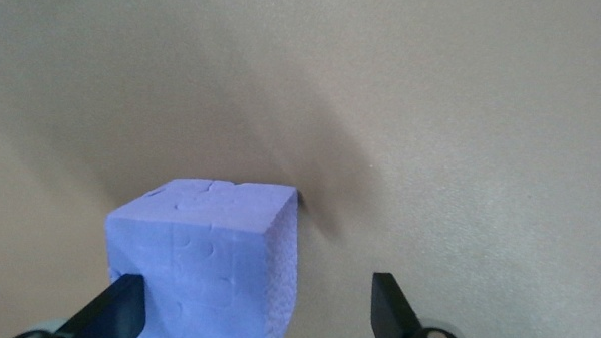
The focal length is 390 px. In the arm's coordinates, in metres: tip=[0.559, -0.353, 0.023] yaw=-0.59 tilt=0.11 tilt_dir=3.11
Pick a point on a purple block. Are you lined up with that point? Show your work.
Purple block: at (205, 281)
Where the gripper would land: (258, 291)
Error right in the image ≈ -0.014 m
Error up in the image ≈ 0.018 m
Image right, in the arm's axes = (cos(yaw), sin(yaw)) = (cos(-0.59), sin(-0.59)) = (0.831, -0.556)
Image up, in the arm's axes = (-sin(yaw), cos(yaw)) = (0.556, 0.831)
Move = error right × image right + error up × image up = -0.014 × (0.831, -0.556) + 0.018 × (0.556, 0.831) = (-0.002, 0.023) m
Target = tip + move = (0.559, -0.353) + (-0.002, 0.023) = (0.557, -0.330) m
Length of the move = √((-0.002)² + 0.023²) = 0.023 m
Lined up (within 0.02 m)? 0.023 ≥ 0.02, so no
